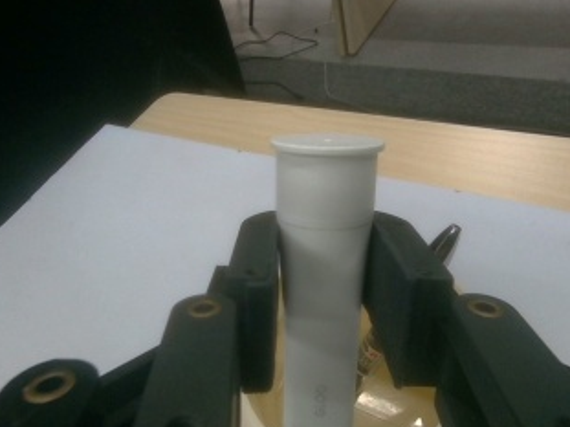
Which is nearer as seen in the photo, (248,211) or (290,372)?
(290,372)

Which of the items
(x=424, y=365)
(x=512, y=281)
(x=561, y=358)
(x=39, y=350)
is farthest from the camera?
(x=39, y=350)

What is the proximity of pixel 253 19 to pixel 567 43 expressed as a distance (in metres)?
1.48

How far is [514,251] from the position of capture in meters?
0.25

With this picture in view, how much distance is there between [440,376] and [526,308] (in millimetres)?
197

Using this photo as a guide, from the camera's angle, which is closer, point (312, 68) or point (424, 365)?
point (424, 365)

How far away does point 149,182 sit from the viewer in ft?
1.26

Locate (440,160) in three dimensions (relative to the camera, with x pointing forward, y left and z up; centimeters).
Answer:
(34.4, -13.5, 4.6)

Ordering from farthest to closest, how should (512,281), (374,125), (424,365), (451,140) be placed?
(374,125), (451,140), (512,281), (424,365)

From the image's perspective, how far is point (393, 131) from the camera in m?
0.38

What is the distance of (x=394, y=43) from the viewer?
67.42 inches

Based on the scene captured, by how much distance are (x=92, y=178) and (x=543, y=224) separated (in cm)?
40.0

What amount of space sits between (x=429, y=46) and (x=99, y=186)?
5.291ft

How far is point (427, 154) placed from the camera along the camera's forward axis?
0.35 m

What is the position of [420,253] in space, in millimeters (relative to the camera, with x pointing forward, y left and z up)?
(77, -26, -8)

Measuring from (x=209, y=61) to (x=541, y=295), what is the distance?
128.5 cm

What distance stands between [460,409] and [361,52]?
6.020 feet

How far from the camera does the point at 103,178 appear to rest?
406mm

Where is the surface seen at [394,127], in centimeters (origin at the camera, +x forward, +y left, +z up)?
(38.4, -10.6, 8.3)

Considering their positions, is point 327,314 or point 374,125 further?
point 374,125

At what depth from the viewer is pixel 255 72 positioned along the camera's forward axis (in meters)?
1.86

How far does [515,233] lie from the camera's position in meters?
0.26

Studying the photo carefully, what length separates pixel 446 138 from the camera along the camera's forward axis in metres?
0.36
